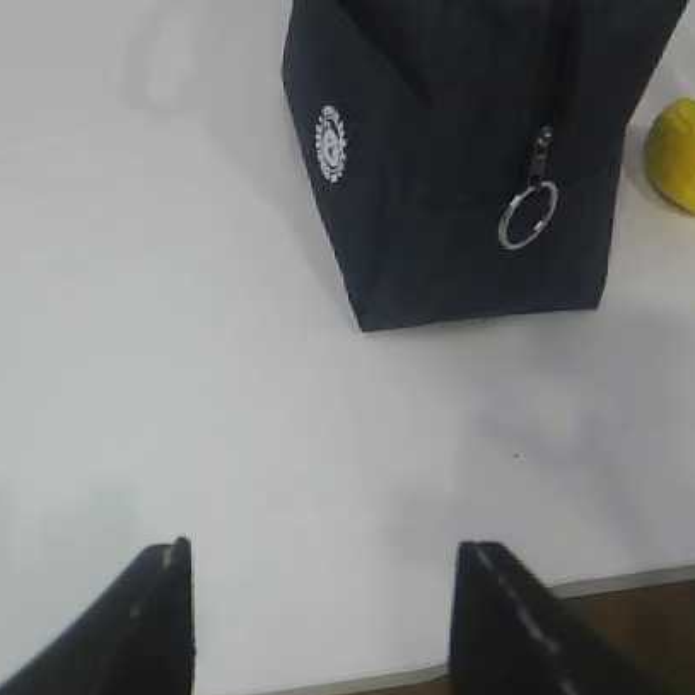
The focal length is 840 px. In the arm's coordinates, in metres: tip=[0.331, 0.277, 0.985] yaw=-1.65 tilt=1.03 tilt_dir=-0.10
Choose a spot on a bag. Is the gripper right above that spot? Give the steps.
Bag: pixel (472, 154)
Going straight down, the gripper lands: below the picture
Error right in the picture ≈ 0.060 m
Error up in the picture ≈ 0.212 m
Picture right, in the arm's axes = (cos(yaw), sin(yaw)) = (cos(-1.65), sin(-1.65)) = (-0.079, -0.997)
Picture up, in the arm's axes = (-sin(yaw), cos(yaw)) = (0.997, -0.079)
Move = error right × picture right + error up × picture up = 0.060 × (-0.079, -0.997) + 0.212 × (0.997, -0.079) = (0.207, -0.077) m
Goal = tip + move = (0.331, 0.277) + (0.207, -0.077) = (0.538, 0.200) m
Length of the move = √(0.207² + (-0.077)²) = 0.221 m
Lined up (within 0.02 m)? 0.221 ≥ 0.02, so no
